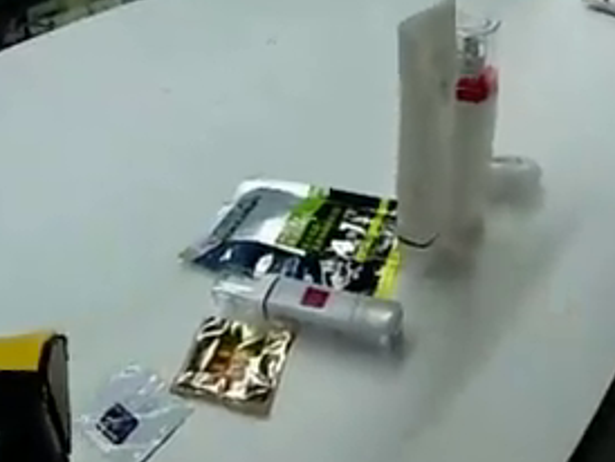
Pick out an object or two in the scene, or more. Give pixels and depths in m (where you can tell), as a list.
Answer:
- tall white tube (425,122): 0.246 m
- gold sachet (234,362): 0.293 m
- small tube (515,173): 0.360 m
- clear sachet (133,416)
- green-black packet (308,227): 0.378 m
- white table (173,88): 0.602 m

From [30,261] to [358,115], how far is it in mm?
366

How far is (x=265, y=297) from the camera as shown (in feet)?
0.982

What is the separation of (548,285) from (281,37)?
0.586 meters

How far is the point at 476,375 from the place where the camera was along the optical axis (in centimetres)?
26.7

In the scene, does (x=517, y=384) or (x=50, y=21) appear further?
(x=50, y=21)

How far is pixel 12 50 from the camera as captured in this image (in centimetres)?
85.2

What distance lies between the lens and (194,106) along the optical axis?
55.8 centimetres

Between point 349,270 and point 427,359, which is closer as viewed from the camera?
point 427,359

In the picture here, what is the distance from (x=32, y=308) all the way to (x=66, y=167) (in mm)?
205

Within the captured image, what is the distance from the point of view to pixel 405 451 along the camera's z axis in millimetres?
240

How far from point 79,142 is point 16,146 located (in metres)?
0.101

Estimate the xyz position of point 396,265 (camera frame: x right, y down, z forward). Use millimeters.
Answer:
(63, 26, 340)

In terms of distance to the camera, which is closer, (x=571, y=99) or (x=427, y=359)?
(x=427, y=359)

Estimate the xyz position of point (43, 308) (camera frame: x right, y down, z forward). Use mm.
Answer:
(-205, 72, 331)

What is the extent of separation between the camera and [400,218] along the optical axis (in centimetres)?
30.4

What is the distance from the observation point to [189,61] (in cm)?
67.3

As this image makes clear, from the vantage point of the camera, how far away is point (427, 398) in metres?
0.263
